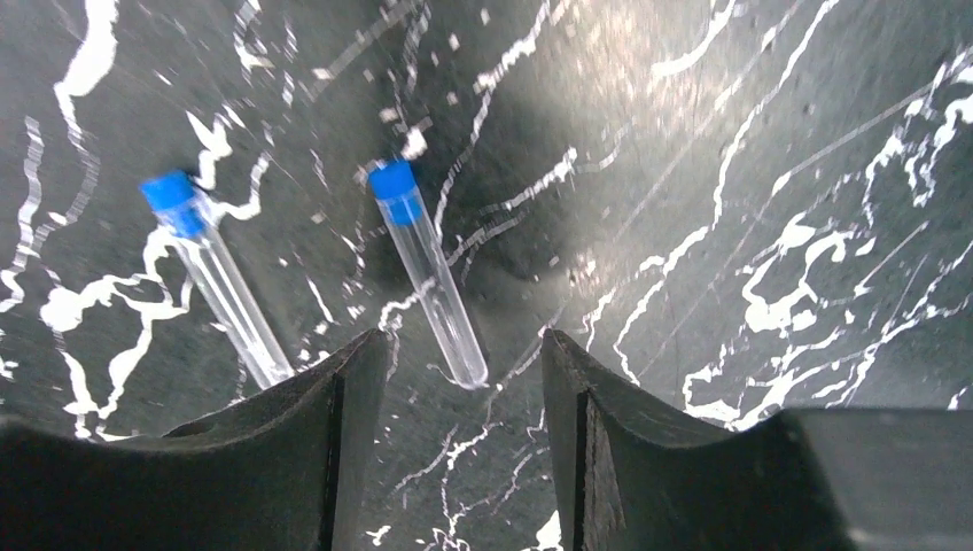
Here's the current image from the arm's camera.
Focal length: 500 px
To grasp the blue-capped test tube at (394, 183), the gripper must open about 0.014 m.
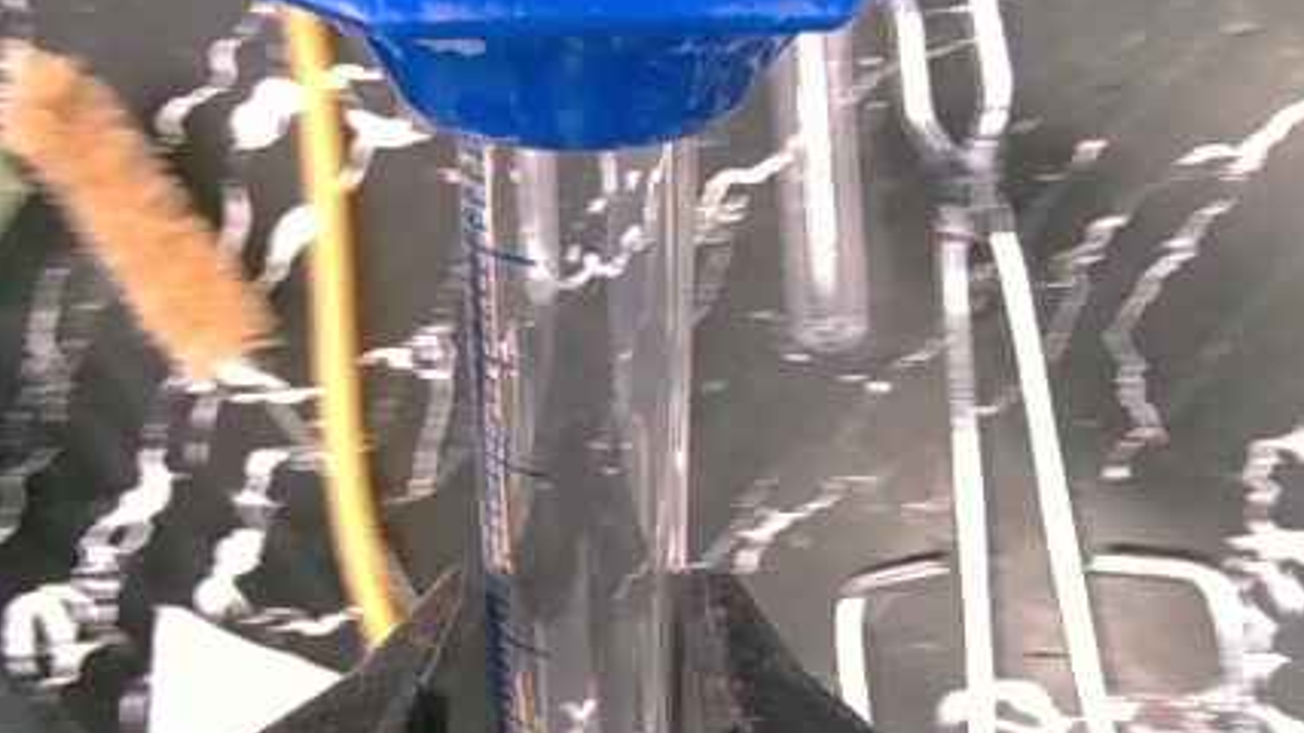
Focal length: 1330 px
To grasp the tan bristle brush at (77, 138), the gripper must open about 0.028 m.
